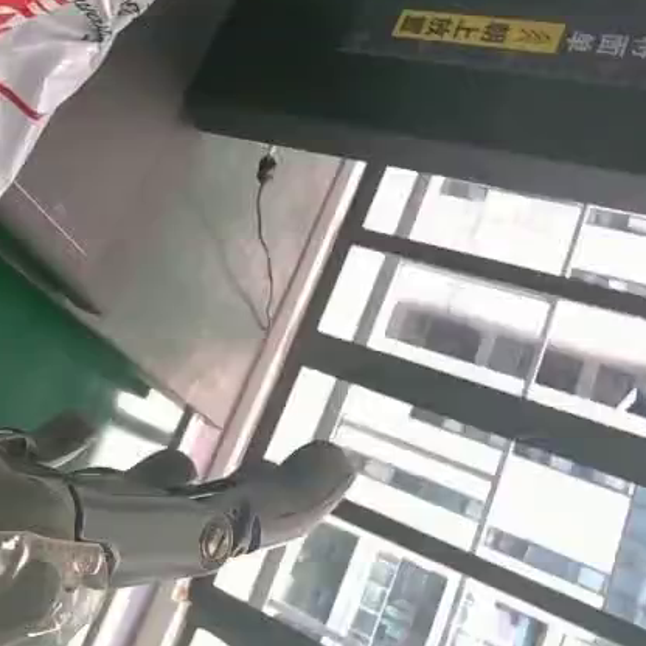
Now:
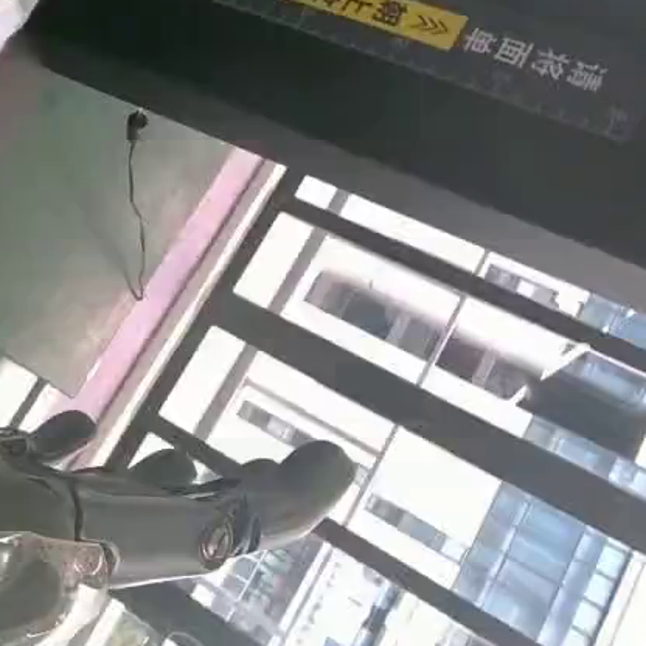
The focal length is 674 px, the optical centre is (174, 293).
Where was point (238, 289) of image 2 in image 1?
[322, 327]
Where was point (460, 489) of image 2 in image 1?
[587, 512]
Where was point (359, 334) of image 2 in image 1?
[446, 359]
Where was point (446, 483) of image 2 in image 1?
[573, 499]
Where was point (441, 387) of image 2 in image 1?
[547, 398]
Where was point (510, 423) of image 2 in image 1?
[630, 425]
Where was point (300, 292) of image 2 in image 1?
[380, 324]
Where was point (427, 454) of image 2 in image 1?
[543, 478]
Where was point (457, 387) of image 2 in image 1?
[562, 398]
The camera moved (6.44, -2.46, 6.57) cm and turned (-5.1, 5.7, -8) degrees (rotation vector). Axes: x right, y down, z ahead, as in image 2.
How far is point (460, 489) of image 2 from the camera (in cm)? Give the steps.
Match in image 1: (587, 512)
Lens distortion: small
Corrected for the turn = (587, 512) rotated by (5.1, -5.7, 8) degrees = (463, 485)
Shift in y = 485 - 489 = -4 px, too small to triangulate
Estimated depth ≈ 269.7 cm
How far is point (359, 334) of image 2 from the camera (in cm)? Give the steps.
Match in image 1: (446, 359)
Lens distortion: small
Corrected for the turn = (446, 359) rotated by (5.1, -5.7, 8) degrees = (362, 329)
Shift in y = 329 - 334 = -5 px, too small to triangulate
Estimated depth ≈ 304.2 cm
